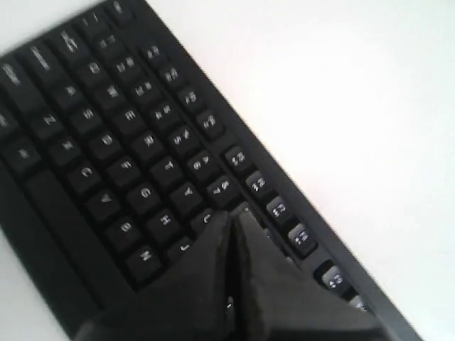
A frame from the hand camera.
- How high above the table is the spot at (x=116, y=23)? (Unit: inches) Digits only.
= 0.9
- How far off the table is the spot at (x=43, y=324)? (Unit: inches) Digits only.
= 0.0
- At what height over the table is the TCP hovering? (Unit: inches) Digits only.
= 3.6
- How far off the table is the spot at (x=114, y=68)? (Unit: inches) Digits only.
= 0.9
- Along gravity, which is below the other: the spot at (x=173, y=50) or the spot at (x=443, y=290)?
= spot at (x=443, y=290)
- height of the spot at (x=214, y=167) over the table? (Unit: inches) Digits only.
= 0.9
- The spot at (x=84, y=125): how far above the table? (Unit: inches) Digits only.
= 0.8
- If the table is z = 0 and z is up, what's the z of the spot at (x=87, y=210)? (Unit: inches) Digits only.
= 0.7
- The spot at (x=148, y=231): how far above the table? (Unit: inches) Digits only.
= 0.7
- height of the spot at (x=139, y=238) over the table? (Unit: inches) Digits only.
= 0.8
